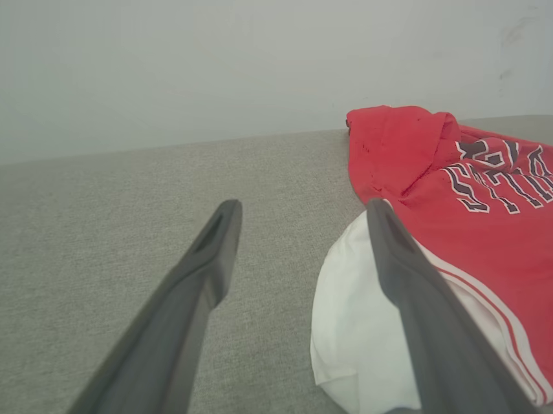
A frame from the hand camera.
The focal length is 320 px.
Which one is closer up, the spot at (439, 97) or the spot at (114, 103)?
the spot at (114, 103)
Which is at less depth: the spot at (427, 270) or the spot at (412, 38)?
the spot at (427, 270)
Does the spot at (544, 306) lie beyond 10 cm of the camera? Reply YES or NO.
YES
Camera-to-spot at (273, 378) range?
approx. 18.3 cm
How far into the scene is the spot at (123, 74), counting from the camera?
approx. 53.1 cm
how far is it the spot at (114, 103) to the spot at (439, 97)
approx. 66.3 cm
